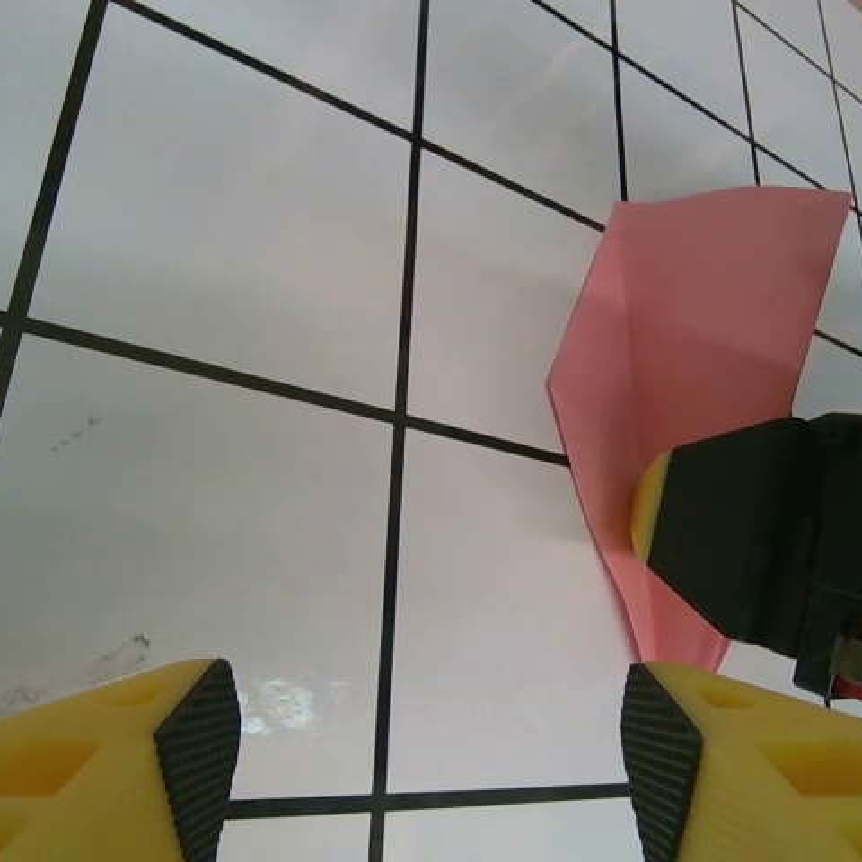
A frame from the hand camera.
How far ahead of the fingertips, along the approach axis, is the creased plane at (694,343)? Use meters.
Approx. 0.177 m.
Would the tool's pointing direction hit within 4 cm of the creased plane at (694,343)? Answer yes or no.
No.
